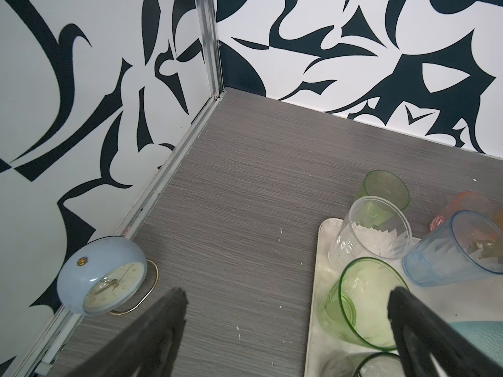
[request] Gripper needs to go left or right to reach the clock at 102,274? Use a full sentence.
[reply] Aligning the TCP with the clock at 102,274 requires a shift to the left.
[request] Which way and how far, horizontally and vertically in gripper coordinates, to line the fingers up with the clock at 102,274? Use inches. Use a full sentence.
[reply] To line the gripper up with the clock at 102,274 in its own frame, it should move 8.4in left and 4.5in down.
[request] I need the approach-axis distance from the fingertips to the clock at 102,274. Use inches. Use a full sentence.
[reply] In the gripper's forward direction, the gap from the tips to the clock at 102,274 measures 4.4in.
